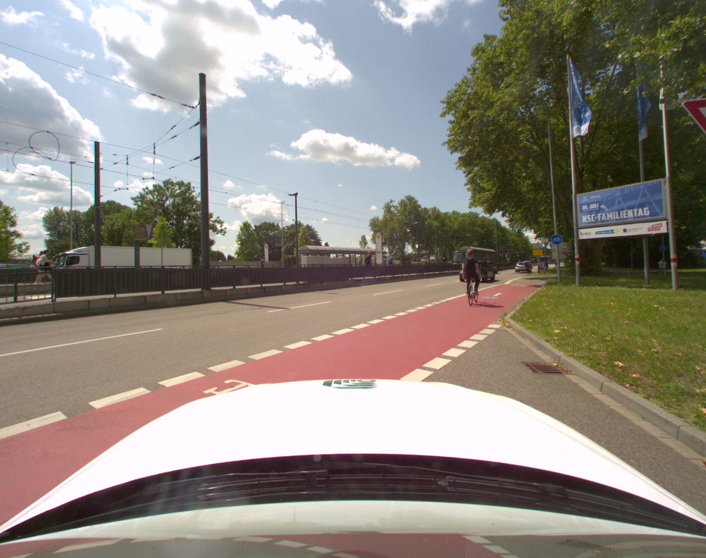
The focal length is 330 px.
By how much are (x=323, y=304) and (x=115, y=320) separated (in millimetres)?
5825

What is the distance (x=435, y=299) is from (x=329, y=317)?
5.30 metres

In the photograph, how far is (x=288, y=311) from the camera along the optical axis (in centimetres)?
988

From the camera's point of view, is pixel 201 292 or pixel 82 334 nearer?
pixel 82 334

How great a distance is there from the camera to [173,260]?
3380 centimetres

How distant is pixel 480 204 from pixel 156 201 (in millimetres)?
51456

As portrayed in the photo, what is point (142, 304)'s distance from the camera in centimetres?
1032

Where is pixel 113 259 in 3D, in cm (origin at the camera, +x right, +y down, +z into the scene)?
(-2205, -184, 2931)

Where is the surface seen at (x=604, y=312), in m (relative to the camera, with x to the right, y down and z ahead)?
(5.81, 0.74, 7.79)

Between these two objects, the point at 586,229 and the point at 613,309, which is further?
the point at 586,229

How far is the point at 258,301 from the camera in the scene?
12303mm

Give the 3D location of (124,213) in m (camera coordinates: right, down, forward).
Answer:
(-37.38, -10.65, 51.74)

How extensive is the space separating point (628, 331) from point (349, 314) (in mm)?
5952

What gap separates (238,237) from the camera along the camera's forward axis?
162ft

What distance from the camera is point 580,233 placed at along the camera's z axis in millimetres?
15356

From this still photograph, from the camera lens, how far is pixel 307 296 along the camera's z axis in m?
13.9

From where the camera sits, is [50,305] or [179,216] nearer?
[50,305]

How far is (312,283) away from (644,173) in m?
23.6

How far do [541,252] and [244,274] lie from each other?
32.1 m

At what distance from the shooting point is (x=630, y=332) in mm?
5746

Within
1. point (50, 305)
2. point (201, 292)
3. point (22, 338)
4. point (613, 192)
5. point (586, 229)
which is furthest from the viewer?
point (586, 229)

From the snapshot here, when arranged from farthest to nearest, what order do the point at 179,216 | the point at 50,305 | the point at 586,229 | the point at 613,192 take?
the point at 179,216 → the point at 586,229 → the point at 613,192 → the point at 50,305

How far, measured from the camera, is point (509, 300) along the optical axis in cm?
1221
